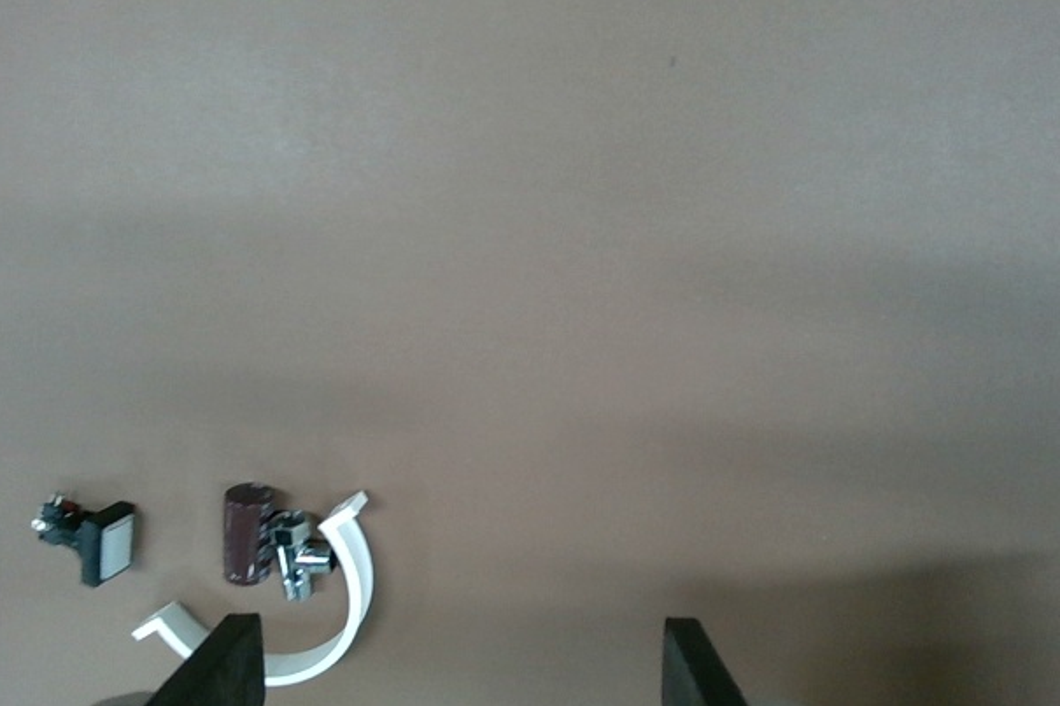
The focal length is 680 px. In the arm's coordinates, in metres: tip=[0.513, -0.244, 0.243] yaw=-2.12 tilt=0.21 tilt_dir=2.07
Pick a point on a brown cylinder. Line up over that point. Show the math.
Brown cylinder: at (247, 531)
Where the gripper would land: (531, 390)
Gap right in the picture ≈ -0.180 m
Gap up in the picture ≈ -0.088 m
Picture right, in the arm's axes = (cos(yaw), sin(yaw)) = (cos(-2.12), sin(-2.12)) = (-0.522, -0.853)
Picture up, in the arm's axes = (-sin(yaw), cos(yaw)) = (0.853, -0.522)
Move = gap right × picture right + gap up × picture up = -0.180 × (-0.522, -0.853) + (-0.088) × (0.853, -0.522) = (0.019, 0.199) m
New position = tip + move = (0.513, -0.244) + (0.019, 0.199) = (0.532, -0.045) m
Length of the move = √(0.019² + 0.199²) = 0.200 m
Already lined up (within 0.02 m)? 0.200 ≥ 0.02, so no
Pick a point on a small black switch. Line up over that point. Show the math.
Small black switch: at (100, 543)
Where the gripper would land: (531, 390)
Gap right in the picture ≈ -0.282 m
Gap up in the picture ≈ -0.100 m
Picture right, in the arm's axes = (cos(yaw), sin(yaw)) = (cos(-2.12), sin(-2.12)) = (-0.522, -0.853)
Picture up, in the arm's axes = (-sin(yaw), cos(yaw)) = (0.853, -0.522)
Move = gap right × picture right + gap up × picture up = -0.282 × (-0.522, -0.853) + (-0.100) × (0.853, -0.522) = (0.062, 0.293) m
New position = tip + move = (0.513, -0.244) + (0.062, 0.293) = (0.575, 0.049) m
Length of the move = √(0.062² + 0.293²) = 0.299 m
Already lined up (within 0.02 m)? 0.299 ≥ 0.02, so no
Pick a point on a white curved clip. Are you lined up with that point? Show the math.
White curved clip: at (356, 589)
Where the gripper would land: (531, 390)
Gap right in the picture ≈ -0.112 m
Gap up in the picture ≈ -0.126 m
Picture right, in the arm's axes = (cos(yaw), sin(yaw)) = (cos(-2.12), sin(-2.12)) = (-0.522, -0.853)
Picture up, in the arm's axes = (-sin(yaw), cos(yaw)) = (0.853, -0.522)
Move = gap right × picture right + gap up × picture up = -0.112 × (-0.522, -0.853) + (-0.126) × (0.853, -0.522) = (-0.049, 0.161) m
New position = tip + move = (0.513, -0.244) + (-0.049, 0.161) = (0.464, -0.083) m
Length of the move = √((-0.049)² + 0.161²) = 0.168 m
Lined up (within 0.02 m)? 0.168 ≥ 0.02, so no
